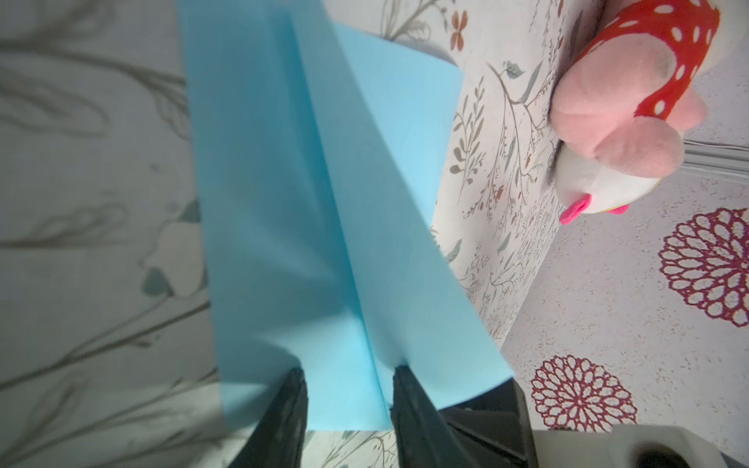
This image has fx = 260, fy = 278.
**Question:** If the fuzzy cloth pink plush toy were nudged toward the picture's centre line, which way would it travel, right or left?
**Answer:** Left

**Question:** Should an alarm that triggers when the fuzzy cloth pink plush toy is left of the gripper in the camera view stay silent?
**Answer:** Yes

